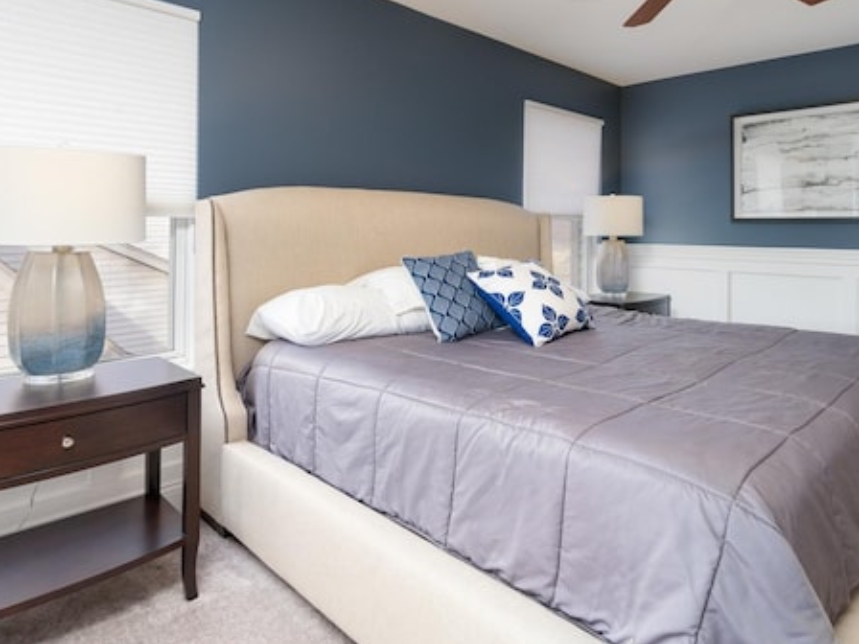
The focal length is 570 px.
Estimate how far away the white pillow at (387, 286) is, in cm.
253.9
